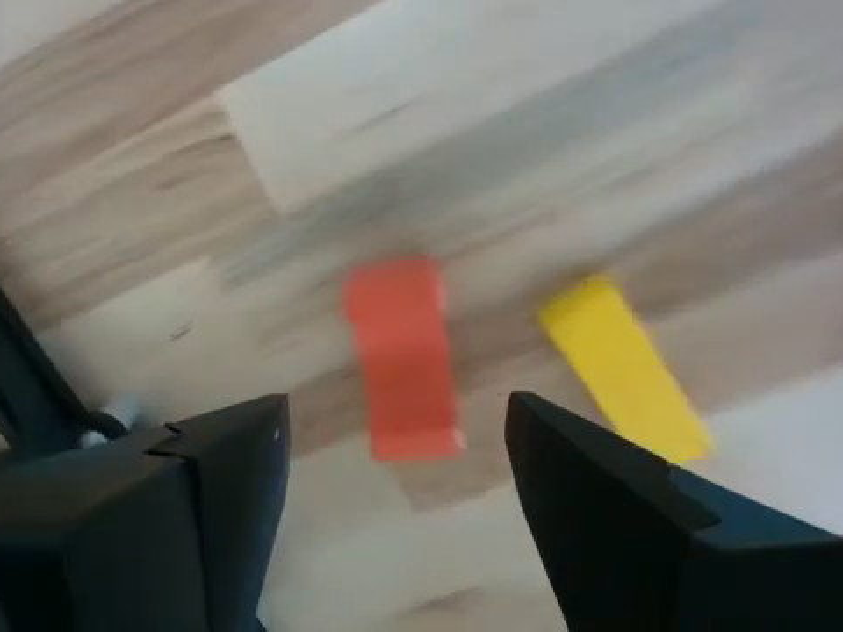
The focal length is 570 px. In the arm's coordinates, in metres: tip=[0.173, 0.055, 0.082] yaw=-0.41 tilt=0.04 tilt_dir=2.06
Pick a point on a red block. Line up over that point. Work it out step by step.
Red block: pixel (396, 290)
Going straight down, the gripper lands at: (387, 299)
Offset right in the picture ≈ 0.003 m
Offset up in the picture ≈ 0.003 m
Picture right, in the arm's axes = (cos(yaw), sin(yaw)) = (cos(-0.41), sin(-0.41)) = (0.917, -0.399)
Picture up, in the arm's axes = (-sin(yaw), cos(yaw)) = (0.399, 0.917)
Move = offset right · picture right + offset up · picture up = 0.003 · (0.917, -0.399) + 0.003 · (0.399, 0.917) = (0.004, 0.002) m
Target = tip + move = (0.173, 0.055) + (0.004, 0.002) = (0.177, 0.057) m
Length of the move = √(0.004² + 0.002²) = 0.004 m
Lined up to begin with (within 0.02 m)? 0.004 < 0.02, so yes
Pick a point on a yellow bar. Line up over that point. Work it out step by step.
Yellow bar: pixel (590, 322)
Going straight down, the gripper lands at: (387, 299)
Offset right in the picture ≈ 0.067 m
Offset up in the picture ≈ -0.007 m
Picture right, in the arm's axes = (cos(yaw), sin(yaw)) = (cos(-0.41), sin(-0.41)) = (0.917, -0.399)
Picture up, in the arm's axes = (-sin(yaw), cos(yaw)) = (0.399, 0.917)
Move = offset right · picture right + offset up · picture up = 0.067 · (0.917, -0.399) + (-0.007) · (0.399, 0.917) = (0.059, -0.033) m
Target = tip + move = (0.173, 0.055) + (0.059, -0.033) = (0.232, 0.022) m
Length of the move = √(0.059² + (-0.033)²) = 0.068 m
Lined up to begin with (within 0.02 m)? 0.068 ≥ 0.02, so no
